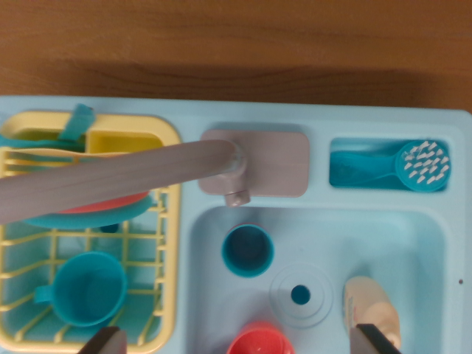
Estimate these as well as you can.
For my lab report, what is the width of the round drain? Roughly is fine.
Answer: 58 millimeters
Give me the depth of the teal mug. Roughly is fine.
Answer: 406 millimeters
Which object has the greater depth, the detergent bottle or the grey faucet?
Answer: the detergent bottle
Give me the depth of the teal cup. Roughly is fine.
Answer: 402 millimeters
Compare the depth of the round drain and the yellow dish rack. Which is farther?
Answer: the round drain
